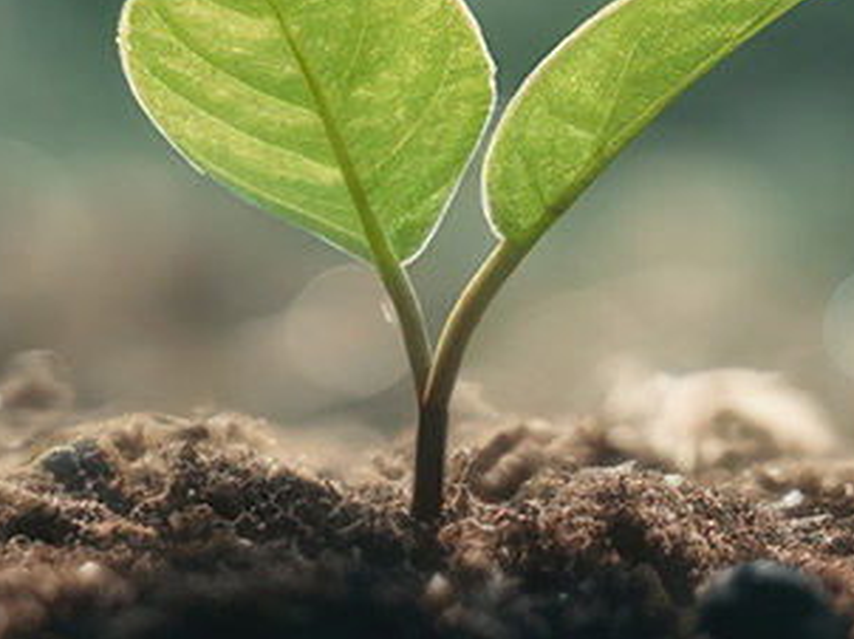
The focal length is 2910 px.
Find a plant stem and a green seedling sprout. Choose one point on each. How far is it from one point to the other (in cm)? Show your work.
Plant stem: pixel (448, 380), depth ≈ 22.1 cm
Green seedling sprout: pixel (414, 80), depth ≈ 21.8 cm
Offset in the image plane ≈ 2.3 cm
Depth offset = 22.1 − 21.8 = 0.3 cm
Straight-line distance = √(offset in the image plane² + depth offset²) = √(2.3² + 0.3²) = 2.3 cm
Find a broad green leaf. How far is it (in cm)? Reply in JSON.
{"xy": [657, 57], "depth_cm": 21.6}
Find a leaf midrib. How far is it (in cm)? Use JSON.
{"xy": [318, 97], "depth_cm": 21.7}
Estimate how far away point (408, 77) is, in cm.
21.8
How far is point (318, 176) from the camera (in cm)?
22.3
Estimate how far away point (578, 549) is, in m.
0.221
